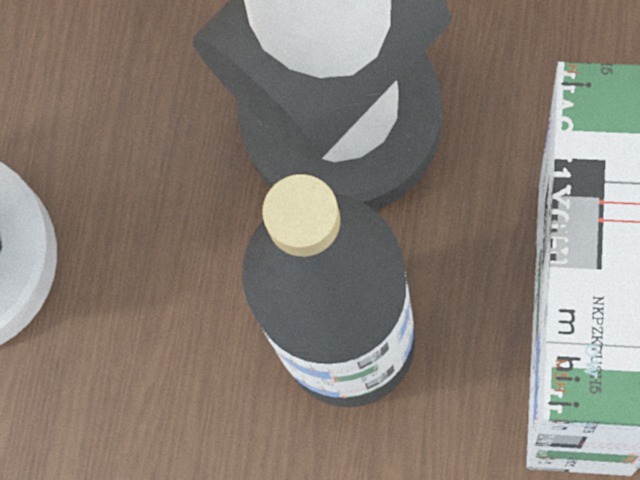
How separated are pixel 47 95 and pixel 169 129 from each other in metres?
0.078

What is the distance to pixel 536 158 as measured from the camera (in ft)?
3.311

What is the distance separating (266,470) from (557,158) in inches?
11.44

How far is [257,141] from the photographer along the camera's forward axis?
0.989 metres

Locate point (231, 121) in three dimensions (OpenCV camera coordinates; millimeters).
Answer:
(-52, -70, 1030)

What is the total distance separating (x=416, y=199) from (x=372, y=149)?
4.7cm

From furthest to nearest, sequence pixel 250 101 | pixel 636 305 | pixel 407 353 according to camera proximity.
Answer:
pixel 407 353 → pixel 250 101 → pixel 636 305

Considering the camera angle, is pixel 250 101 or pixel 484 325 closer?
pixel 250 101

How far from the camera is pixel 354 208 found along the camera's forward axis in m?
0.800

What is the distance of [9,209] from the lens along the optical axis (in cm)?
99.1

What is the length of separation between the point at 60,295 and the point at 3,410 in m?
0.074

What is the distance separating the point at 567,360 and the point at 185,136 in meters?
0.345

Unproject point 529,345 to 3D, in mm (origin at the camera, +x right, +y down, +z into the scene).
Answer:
(118, 60, 984)

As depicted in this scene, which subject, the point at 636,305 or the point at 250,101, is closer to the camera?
the point at 636,305

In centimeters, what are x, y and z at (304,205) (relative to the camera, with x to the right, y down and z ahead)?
(-0.6, -1.4, 70.2)

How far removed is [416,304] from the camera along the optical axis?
3.265 ft

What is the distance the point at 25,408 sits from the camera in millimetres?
1000

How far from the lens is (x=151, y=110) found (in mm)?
1035

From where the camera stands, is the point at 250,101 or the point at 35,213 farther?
the point at 35,213

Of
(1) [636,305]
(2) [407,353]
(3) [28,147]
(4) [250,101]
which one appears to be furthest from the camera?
(3) [28,147]

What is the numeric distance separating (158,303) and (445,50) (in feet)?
0.739

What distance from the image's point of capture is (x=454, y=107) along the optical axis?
1.020 metres

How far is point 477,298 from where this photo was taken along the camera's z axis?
99.3 cm
